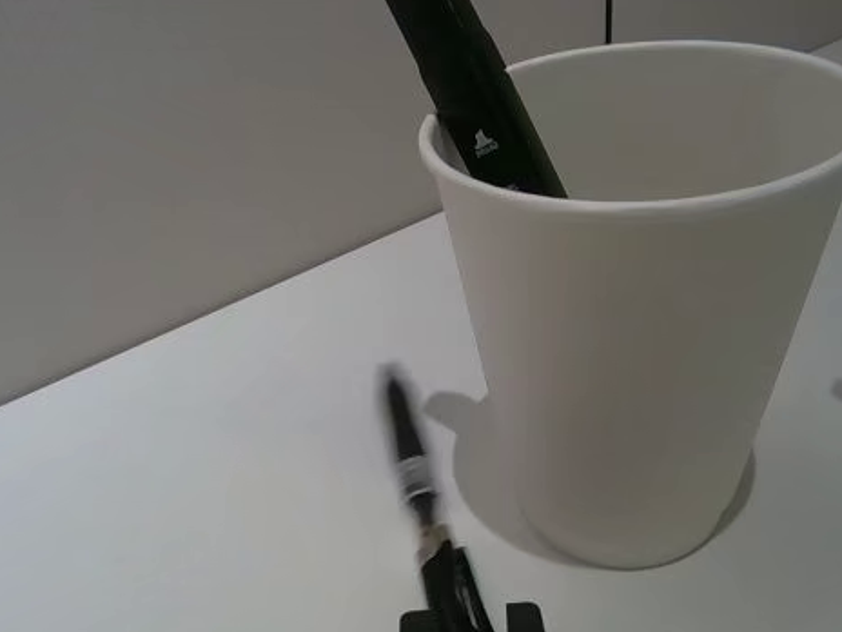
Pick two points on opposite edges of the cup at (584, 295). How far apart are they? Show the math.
True span ≈ 13.8 cm
Edges: (492, 528), (685, 42)
Apparent span = √((685 − 492)² + (528 − 42)²) = 523 px
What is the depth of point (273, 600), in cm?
20.2
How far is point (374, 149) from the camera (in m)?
0.335
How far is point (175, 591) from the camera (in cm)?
20.9
